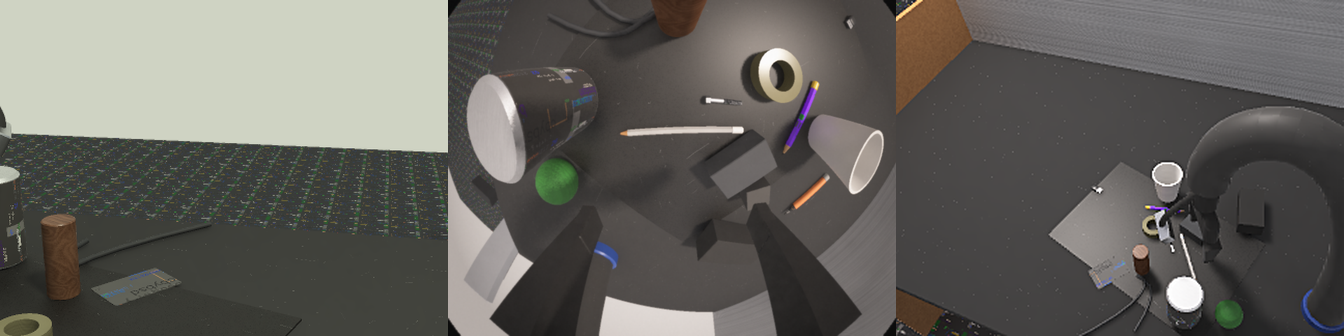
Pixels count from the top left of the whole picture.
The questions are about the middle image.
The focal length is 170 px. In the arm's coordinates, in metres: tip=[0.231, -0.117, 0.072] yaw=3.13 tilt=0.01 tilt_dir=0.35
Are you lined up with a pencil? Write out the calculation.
Pencil: pixel (683, 130)
Going straight down, the gripper lands at: (674, 149)
Gap right in the picture ~ 0.008 m
Gap up in the picture ~ 0.023 m
Picture right, in the arm's axes = (cos(yaw), sin(yaw)) = (cos(3.13), sin(3.13)) = (-1.000, 0.012)
Picture up, in the arm's axes = (-sin(yaw), cos(yaw)) = (-0.012, -1.000)
Move = gap right * picture right + gap up * picture up = 0.008 * (-1.000, 0.012) + 0.023 * (-0.012, -1.000) = (-0.008, -0.023) m
New position = tip + move = (0.231, -0.117) + (-0.008, -0.023) = (0.223, -0.140) m
Distance to move = sqrt((-0.008)**2 + (-0.023)**2) = 0.024 m
Lined up (within 0.02 m)? 0.024 >= 0.02, so no
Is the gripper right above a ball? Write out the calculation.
Ball: pixel (556, 181)
Going straight down, the gripper lands at: (674, 149)
Gap right in the picture ~ -0.125 m
Gap up in the picture ~ -0.011 m
Picture right, in the arm's axes = (cos(yaw), sin(yaw)) = (cos(3.13), sin(3.13)) = (-1.000, 0.012)
Picture up, in the arm's axes = (-sin(yaw), cos(yaw)) = (-0.012, -1.000)
Move = gap right * picture right + gap up * picture up = -0.125 * (-1.000, 0.012) + (-0.011) * (-0.012, -1.000) = (0.125, 0.009) m
New position = tip + move = (0.231, -0.117) + (0.125, 0.009) = (0.356, -0.108) m
Distance to move = sqrt(0.125**2 + 0.009**2) = 0.125 m
Lined up (within 0.02 m)? 0.125 >= 0.02, so no
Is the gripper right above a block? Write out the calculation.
Block: pixel (740, 164)
Going straight down, the gripper lands at: (674, 149)
Gap right in the picture ~ 0.063 m
Gap up in the picture ~ -0.001 m
Picture right, in the arm's axes = (cos(yaw), sin(yaw)) = (cos(3.13), sin(3.13)) = (-1.000, 0.012)
Picture up, in the arm's axes = (-sin(yaw), cos(yaw)) = (-0.012, -1.000)
Move = gap right * picture right + gap up * picture up = 0.063 * (-1.000, 0.012) + (-0.001) * (-0.012, -1.000) = (-0.063, 0.002) m
New position = tip + move = (0.231, -0.117) + (-0.063, 0.002) = (0.168, -0.115) m
Distance to move = sqrt((-0.063)**2 + 0.002**2) = 0.063 m
Lined up (within 0.02 m)? 0.063 >= 0.02, so no
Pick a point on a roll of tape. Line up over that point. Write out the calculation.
Roll of tape: pixel (789, 74)
Going straight down, the gripper lands at: (674, 149)
Gap right in the picture ~ 0.119 m
Gap up in the picture ~ 0.092 m
Picture right, in the arm's axes = (cos(yaw), sin(yaw)) = (cos(3.13), sin(3.13)) = (-1.000, 0.012)
Picture up, in the arm's axes = (-sin(yaw), cos(yaw)) = (-0.012, -1.000)
Move = gap right * picture right + gap up * picture up = 0.119 * (-1.000, 0.012) + 0.092 * (-0.012, -1.000) = (-0.120, -0.091) m
New position = tip + move = (0.231, -0.117) + (-0.120, -0.091) = (0.111, -0.208) m
Distance to move = sqrt((-0.120)**2 + (-0.091)**2) = 0.151 m
Lined up to begin with (within 0.02 m)? 0.151 >= 0.02, so no
